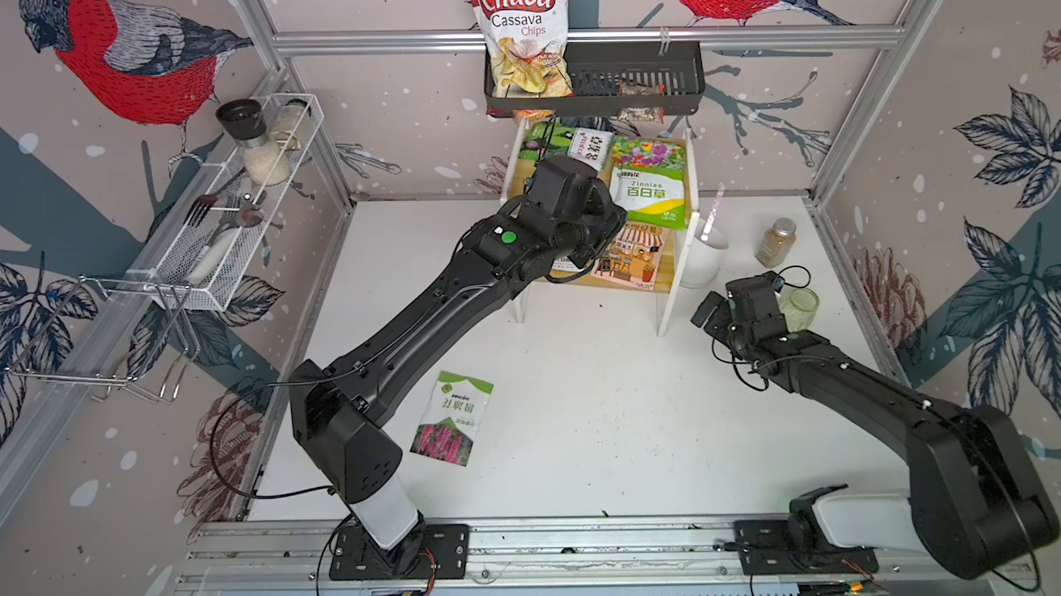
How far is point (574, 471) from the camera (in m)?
0.827
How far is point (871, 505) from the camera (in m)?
0.551
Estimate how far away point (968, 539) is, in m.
0.413
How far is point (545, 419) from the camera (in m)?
0.894
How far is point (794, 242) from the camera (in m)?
1.048
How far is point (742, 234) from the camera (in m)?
1.162
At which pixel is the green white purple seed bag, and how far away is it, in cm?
(456, 407), 88.8 cm
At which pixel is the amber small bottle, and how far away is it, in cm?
(772, 248), 105.1 cm
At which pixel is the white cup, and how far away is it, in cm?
(706, 246), 92.2 cm
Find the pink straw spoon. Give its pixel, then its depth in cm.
(711, 218), 103.4 cm
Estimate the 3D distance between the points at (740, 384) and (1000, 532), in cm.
37.5
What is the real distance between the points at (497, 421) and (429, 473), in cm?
13.8
